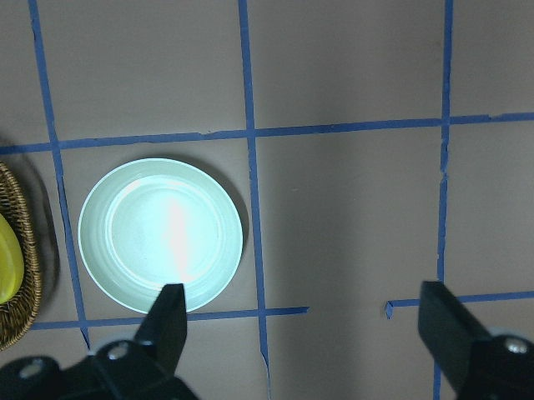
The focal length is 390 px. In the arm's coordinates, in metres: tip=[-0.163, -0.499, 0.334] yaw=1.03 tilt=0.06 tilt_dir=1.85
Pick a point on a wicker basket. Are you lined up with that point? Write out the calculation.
Wicker basket: at (26, 266)
Going straight down, the gripper lands at: (278, 186)
Error right in the image ~ -0.312 m
Error up in the image ~ -0.089 m
Image right, in the arm's axes = (cos(yaw), sin(yaw)) = (cos(1.03), sin(1.03)) = (0.515, 0.857)
Image up, in the arm's axes = (-sin(yaw), cos(yaw)) = (-0.857, 0.515)
Move = error right * image right + error up * image up = -0.312 * (0.515, 0.857) + (-0.089) * (-0.857, 0.515) = (-0.084, -0.313) m
Target = tip + move = (-0.163, -0.499) + (-0.084, -0.313) = (-0.247, -0.812) m
Distance to move = sqrt((-0.084)**2 + (-0.313)**2) = 0.324 m
Lined up (within 0.02 m)? 0.324 >= 0.02, so no
